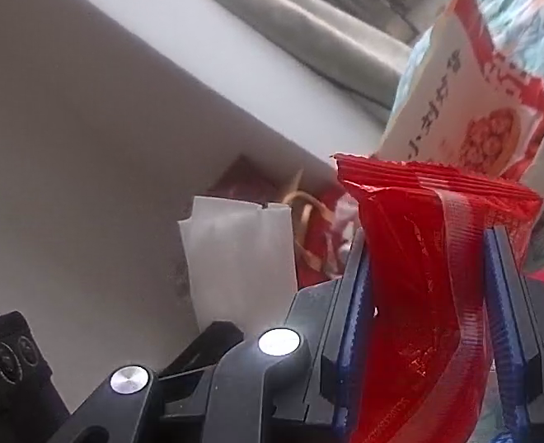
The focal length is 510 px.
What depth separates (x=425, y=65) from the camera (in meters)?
0.297

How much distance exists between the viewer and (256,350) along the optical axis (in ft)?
0.281

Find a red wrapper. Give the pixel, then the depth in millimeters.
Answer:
(423, 322), 111 millimeters

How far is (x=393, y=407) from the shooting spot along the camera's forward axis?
0.111 m

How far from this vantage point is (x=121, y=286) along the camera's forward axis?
5.313 ft

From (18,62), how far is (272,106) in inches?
32.22

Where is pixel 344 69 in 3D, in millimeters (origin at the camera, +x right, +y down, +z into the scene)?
(219, -474, 1531)

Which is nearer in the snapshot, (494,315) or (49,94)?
(494,315)

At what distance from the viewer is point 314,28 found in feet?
4.865

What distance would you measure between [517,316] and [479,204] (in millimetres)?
40

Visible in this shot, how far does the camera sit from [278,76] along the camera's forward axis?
1.455 metres

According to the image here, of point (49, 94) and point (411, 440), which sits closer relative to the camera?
point (411, 440)

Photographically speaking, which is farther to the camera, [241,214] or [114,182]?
[114,182]

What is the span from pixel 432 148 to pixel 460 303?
0.814 ft

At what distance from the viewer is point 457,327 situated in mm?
108

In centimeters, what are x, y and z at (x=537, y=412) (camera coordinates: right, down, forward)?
(3.6, 3.0, 6.4)

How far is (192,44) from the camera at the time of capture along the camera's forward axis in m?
1.335

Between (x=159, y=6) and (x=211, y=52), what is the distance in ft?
0.669
